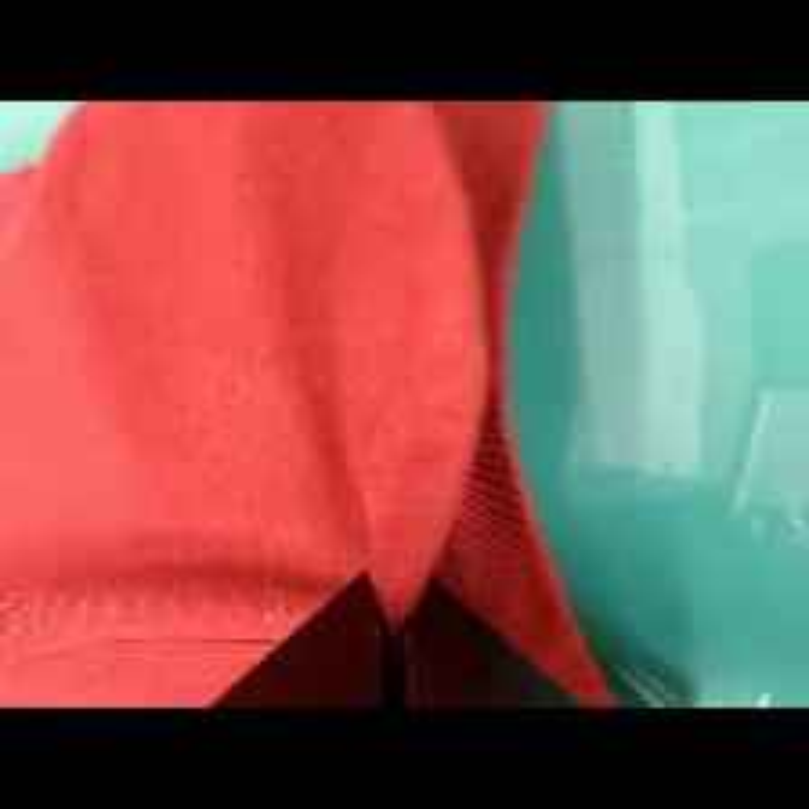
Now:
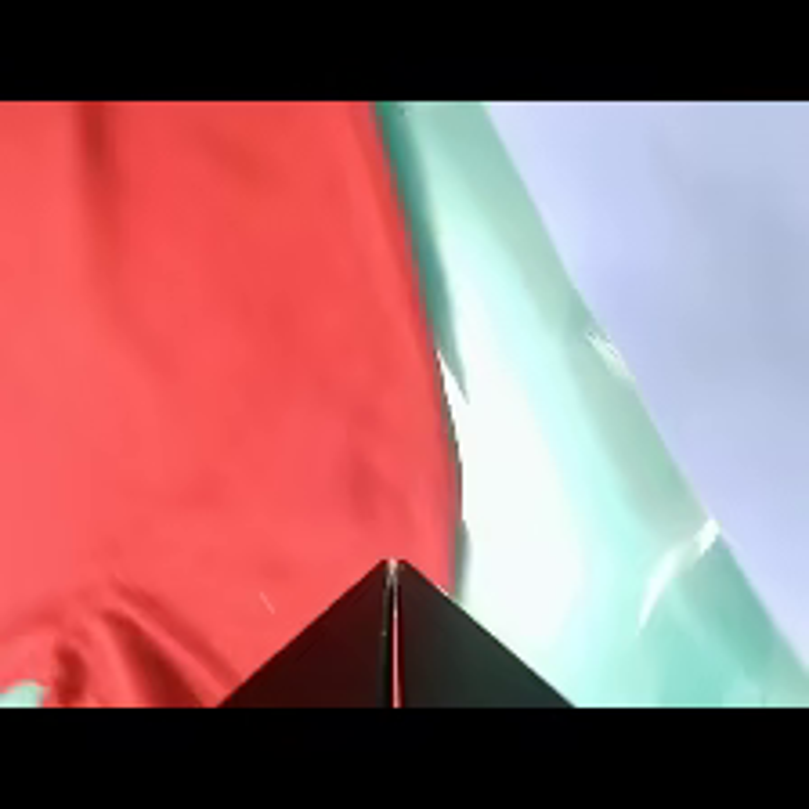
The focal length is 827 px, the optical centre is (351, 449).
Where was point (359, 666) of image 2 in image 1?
on the gripper
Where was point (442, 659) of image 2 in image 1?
on the gripper
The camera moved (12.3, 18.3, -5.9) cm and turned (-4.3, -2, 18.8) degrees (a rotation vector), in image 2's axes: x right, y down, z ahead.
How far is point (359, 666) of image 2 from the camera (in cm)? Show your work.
In image 1: it moves with the camera, so can't triangulate
Depth by eye ≈ 14.0 cm
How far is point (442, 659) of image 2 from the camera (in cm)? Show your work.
In image 1: it moves with the camera, so can't triangulate
Depth by eye ≈ 14.2 cm
